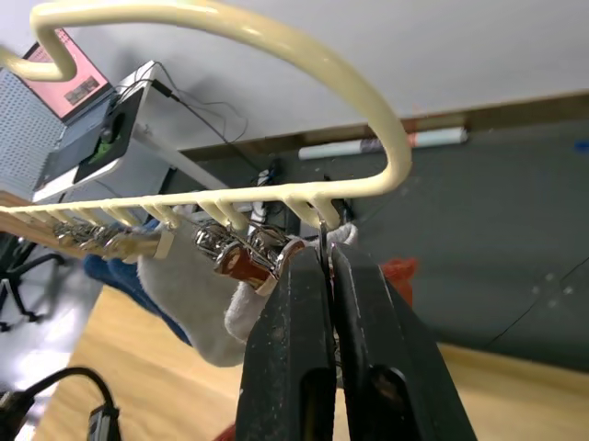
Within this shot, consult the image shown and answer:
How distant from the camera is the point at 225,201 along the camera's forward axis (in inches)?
4.42

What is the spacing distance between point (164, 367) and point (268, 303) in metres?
0.450

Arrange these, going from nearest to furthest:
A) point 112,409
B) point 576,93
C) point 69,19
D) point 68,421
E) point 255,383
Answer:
1. point 255,383
2. point 69,19
3. point 112,409
4. point 68,421
5. point 576,93

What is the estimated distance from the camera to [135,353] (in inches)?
19.92

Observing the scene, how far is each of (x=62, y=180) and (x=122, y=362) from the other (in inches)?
33.97

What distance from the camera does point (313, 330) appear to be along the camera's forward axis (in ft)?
0.211

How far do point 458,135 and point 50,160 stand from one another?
1416mm

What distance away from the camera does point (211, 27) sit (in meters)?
0.072

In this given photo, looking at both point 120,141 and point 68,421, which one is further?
point 120,141

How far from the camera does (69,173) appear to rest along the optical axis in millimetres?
1129

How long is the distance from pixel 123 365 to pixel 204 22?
0.551m

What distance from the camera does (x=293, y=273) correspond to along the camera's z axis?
0.079 m

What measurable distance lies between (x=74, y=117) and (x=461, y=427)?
1580mm

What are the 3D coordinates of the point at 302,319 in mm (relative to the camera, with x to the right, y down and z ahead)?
(1, 19, 66)

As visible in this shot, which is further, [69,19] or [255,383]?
[69,19]

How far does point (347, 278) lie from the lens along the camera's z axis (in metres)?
0.078

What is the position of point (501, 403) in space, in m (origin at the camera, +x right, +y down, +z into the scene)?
(0.152, 0.137, 0.263)

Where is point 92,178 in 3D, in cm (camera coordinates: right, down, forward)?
(-57.6, -11.2, 101.7)

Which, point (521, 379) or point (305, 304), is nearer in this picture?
point (305, 304)

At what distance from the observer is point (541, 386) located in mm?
253

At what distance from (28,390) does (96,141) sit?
3.475 feet

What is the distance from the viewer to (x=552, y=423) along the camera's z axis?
243 millimetres

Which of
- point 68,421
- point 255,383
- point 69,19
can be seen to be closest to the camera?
point 255,383
